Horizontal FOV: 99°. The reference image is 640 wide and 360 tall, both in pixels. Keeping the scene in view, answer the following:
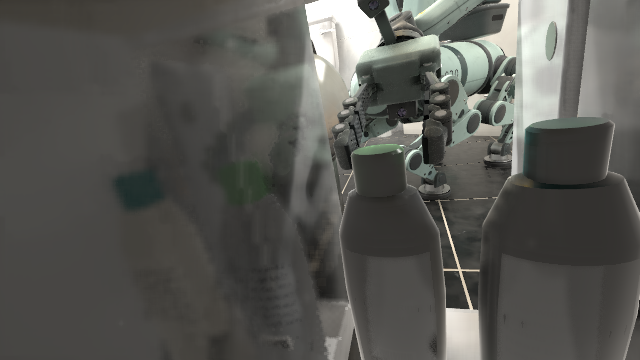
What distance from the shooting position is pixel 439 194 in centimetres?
80.7

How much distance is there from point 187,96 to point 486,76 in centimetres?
103.7

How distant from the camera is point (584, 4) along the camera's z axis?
0.200 meters

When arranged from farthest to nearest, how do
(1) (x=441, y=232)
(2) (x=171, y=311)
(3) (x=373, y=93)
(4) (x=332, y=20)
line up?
(4) (x=332, y=20) → (1) (x=441, y=232) → (3) (x=373, y=93) → (2) (x=171, y=311)

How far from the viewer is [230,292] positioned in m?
0.111

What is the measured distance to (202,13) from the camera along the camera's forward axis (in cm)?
10.9

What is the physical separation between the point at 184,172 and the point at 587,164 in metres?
0.180

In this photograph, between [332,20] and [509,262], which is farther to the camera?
[332,20]

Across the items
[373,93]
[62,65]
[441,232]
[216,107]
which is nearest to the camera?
[62,65]

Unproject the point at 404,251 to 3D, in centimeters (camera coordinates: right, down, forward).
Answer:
(5.5, 4.7, 17.8)

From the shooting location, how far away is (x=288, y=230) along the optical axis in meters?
0.167

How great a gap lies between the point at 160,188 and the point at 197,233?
22mm

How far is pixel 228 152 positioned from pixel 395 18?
33.6cm

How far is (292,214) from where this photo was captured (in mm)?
175

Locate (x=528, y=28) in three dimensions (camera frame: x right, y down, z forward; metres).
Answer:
(0.245, -0.178, 0.322)

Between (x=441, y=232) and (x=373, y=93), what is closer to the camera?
(x=373, y=93)

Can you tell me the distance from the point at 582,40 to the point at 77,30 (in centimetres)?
30.2

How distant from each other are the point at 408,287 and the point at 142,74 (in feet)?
0.610

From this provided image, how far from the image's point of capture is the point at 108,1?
73 millimetres

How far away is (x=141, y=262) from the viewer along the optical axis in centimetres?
7.6

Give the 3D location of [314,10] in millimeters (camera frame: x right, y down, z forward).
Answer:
(-35, -1091, 1758)

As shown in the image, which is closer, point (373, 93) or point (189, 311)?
point (189, 311)

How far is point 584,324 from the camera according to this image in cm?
14.9
